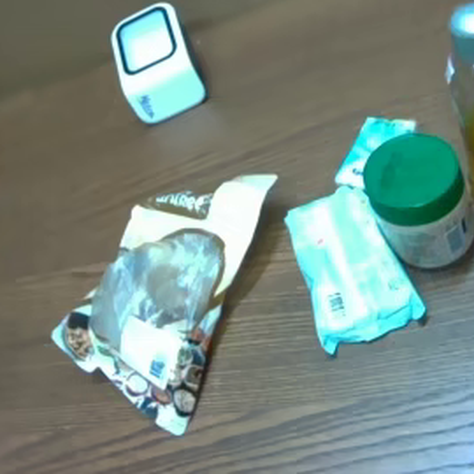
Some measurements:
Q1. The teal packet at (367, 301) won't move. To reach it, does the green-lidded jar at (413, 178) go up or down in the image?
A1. Down

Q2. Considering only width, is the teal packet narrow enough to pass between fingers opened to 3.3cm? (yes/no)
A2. No

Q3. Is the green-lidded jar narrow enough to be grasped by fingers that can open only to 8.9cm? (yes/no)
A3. Yes

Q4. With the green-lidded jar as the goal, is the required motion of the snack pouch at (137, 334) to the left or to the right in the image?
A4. Right

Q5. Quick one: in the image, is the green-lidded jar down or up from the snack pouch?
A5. Up

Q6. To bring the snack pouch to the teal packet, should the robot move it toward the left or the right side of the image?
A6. Right

